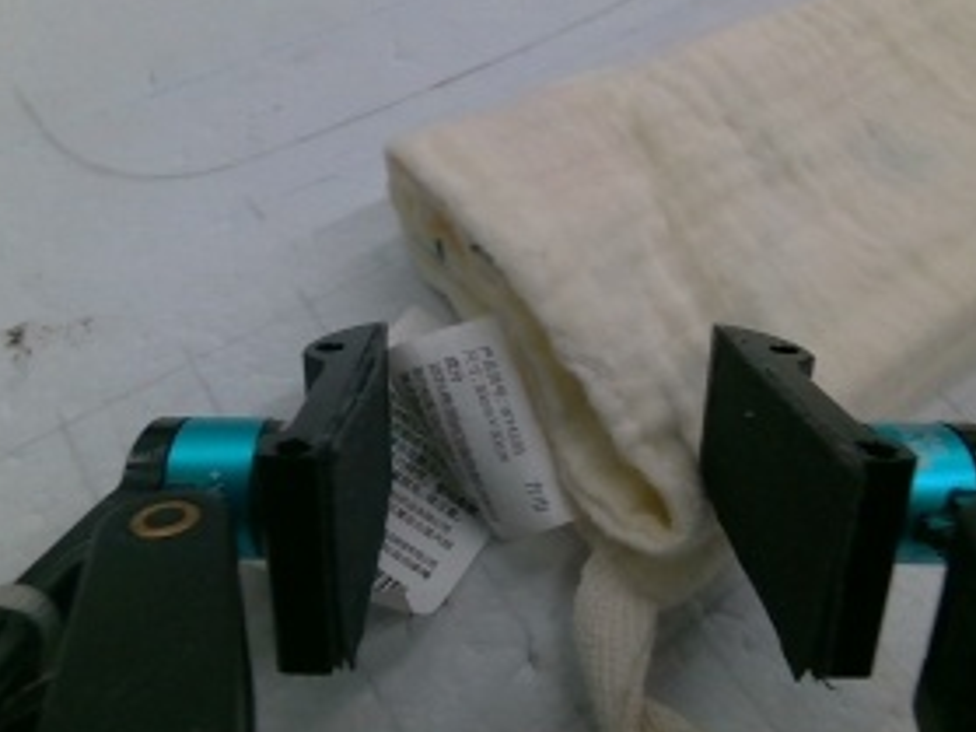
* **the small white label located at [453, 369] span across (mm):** 13
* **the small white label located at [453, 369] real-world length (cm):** 2.9
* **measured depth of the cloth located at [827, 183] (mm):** 122
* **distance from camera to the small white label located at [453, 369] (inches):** 4.0
